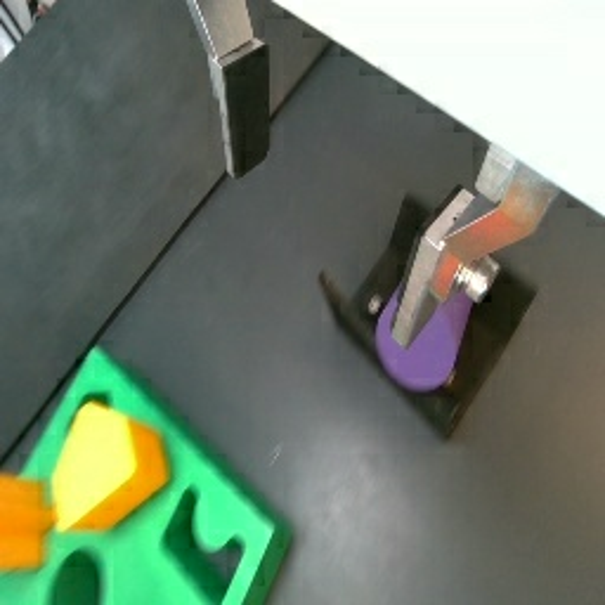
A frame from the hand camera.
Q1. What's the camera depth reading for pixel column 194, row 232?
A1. about 43.9 centimeters

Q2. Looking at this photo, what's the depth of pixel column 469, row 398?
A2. about 28.8 centimeters

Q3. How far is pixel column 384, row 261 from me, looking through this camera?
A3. about 34.8 centimeters

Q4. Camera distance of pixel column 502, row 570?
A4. about 25.5 centimeters

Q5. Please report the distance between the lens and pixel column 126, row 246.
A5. about 42.5 centimeters

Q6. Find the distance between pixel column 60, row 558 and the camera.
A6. about 30.1 centimeters

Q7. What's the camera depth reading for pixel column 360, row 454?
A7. about 30.7 centimeters

